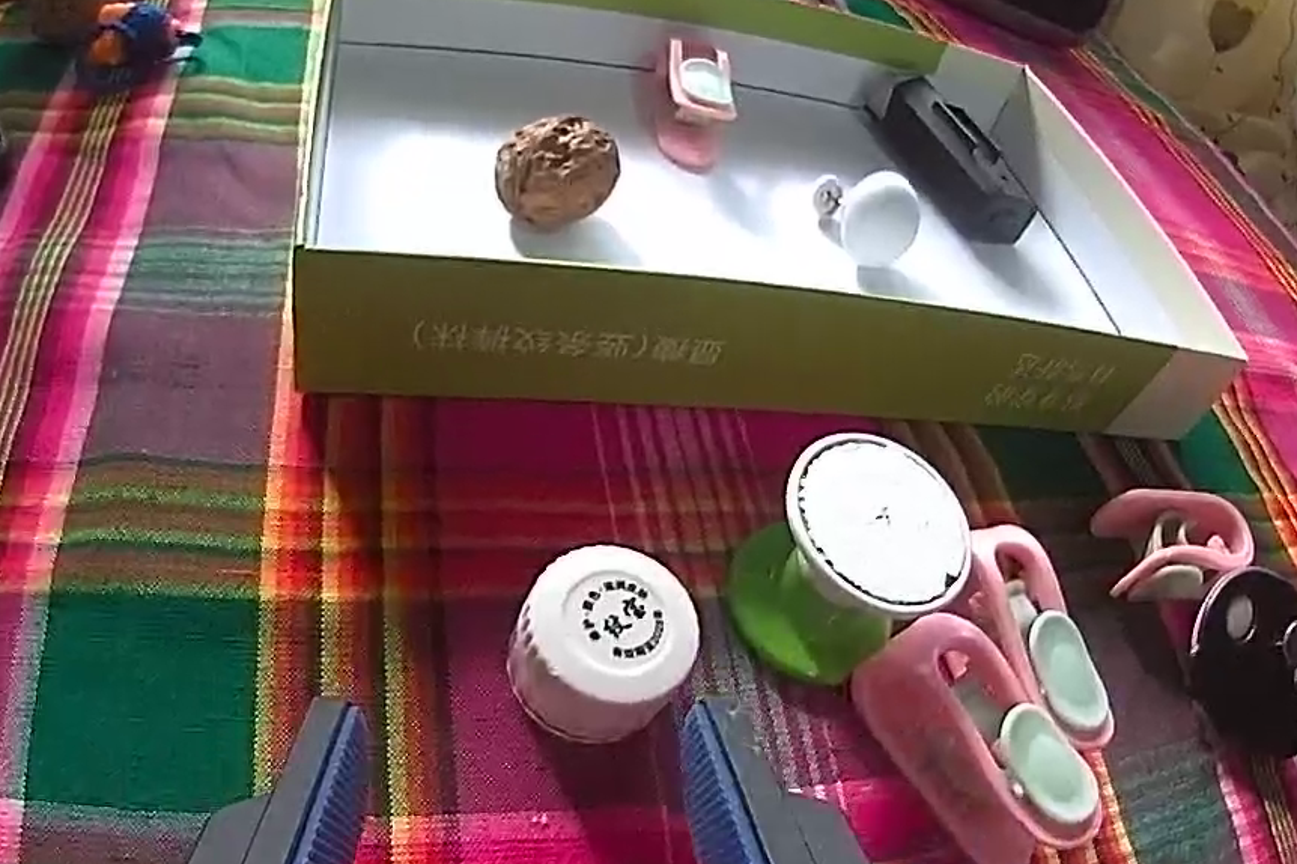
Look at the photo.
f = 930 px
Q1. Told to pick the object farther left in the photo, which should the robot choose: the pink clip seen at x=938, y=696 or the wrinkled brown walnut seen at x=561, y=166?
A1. The wrinkled brown walnut

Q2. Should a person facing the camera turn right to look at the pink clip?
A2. No

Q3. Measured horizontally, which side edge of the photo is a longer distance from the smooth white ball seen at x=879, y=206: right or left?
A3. Left

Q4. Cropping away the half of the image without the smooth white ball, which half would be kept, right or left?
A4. Right

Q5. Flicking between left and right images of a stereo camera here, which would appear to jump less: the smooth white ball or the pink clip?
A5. The smooth white ball

